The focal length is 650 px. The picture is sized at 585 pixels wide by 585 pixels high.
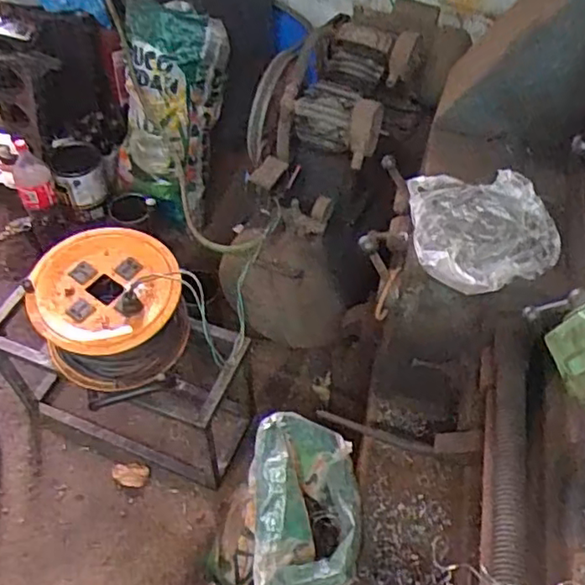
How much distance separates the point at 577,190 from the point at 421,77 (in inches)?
26.31

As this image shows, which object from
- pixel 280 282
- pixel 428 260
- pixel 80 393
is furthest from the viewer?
pixel 80 393

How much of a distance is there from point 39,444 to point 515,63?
1281 mm

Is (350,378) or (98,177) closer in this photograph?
(350,378)

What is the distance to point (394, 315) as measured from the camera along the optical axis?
1008 millimetres

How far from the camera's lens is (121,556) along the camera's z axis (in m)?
1.370

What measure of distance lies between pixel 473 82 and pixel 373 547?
78.6cm

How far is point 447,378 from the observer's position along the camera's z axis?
41.86 inches

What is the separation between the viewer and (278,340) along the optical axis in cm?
157.0

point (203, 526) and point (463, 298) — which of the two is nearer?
point (463, 298)

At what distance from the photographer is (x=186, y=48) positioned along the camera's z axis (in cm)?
158.5

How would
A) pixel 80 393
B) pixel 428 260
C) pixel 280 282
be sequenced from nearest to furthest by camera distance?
pixel 428 260 < pixel 280 282 < pixel 80 393

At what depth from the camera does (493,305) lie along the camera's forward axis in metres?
0.918

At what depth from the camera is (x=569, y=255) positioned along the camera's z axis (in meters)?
0.918

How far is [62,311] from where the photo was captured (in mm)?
1168

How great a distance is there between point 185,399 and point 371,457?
60.6 centimetres

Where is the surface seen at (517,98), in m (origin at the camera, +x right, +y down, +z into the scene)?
(0.363, -0.313, 1.053)

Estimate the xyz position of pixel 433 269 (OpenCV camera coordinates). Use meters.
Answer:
(0.191, -0.031, 0.879)

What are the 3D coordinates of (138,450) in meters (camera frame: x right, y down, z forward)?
(-0.359, 0.369, 1.497)

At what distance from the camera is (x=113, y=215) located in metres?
1.825

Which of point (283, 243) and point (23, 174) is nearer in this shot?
point (283, 243)

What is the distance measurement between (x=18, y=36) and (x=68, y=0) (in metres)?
0.159

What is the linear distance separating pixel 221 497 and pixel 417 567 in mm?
547
